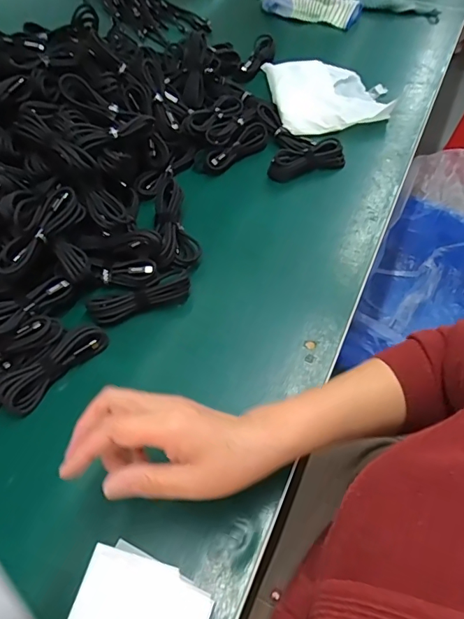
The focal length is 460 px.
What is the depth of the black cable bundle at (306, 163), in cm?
63.3
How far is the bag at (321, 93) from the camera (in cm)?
73.1
